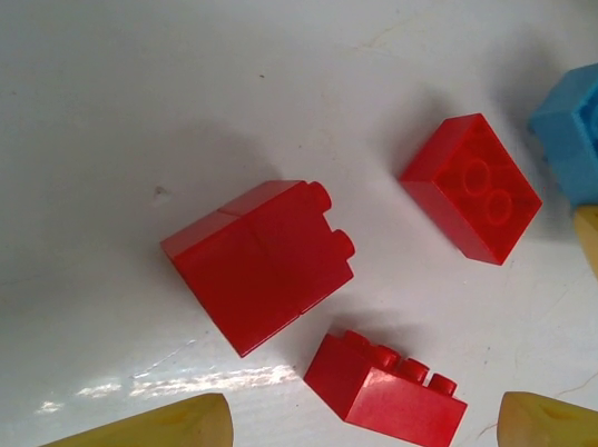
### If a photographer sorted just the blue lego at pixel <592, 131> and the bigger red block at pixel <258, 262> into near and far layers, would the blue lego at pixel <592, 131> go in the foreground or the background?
The background.

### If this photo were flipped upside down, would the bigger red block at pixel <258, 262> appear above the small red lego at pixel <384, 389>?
No.

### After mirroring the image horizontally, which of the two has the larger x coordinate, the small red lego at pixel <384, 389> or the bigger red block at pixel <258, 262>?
The bigger red block.

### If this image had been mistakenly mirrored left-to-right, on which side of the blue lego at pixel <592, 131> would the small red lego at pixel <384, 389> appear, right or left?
Right.

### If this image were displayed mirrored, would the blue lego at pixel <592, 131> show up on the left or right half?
Left.

